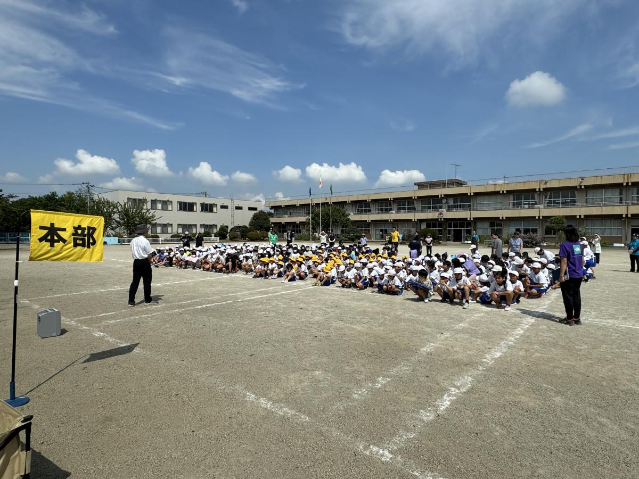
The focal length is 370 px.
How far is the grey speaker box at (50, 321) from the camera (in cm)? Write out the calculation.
Edge pixels: (48, 308), (48, 337)
Physical size ≈ 34.0 cm
Size in pixels = 337 - 308 = 29 px
Depth = focal length × physical size / size in pixels = 370 × 34.0 / 29 = 433.8 cm
